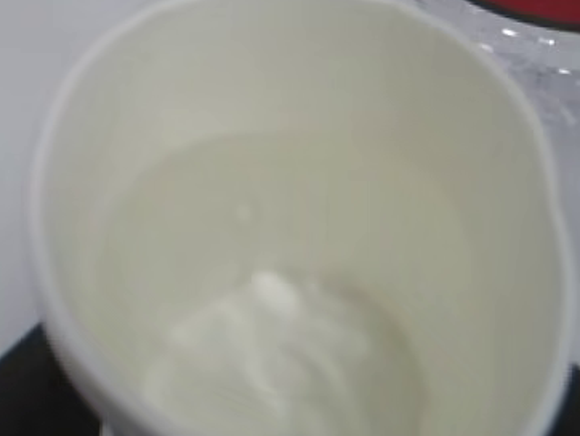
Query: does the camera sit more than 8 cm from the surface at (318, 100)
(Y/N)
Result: Y
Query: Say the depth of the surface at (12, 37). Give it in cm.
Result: Looks like 35.7 cm.
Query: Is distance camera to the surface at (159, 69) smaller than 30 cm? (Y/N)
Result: Y
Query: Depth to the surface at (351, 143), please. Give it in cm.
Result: Looks like 14.3 cm.
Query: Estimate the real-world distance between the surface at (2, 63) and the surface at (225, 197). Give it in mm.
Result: Approximately 231 mm.
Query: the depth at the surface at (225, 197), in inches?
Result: It's about 5.9 in away.
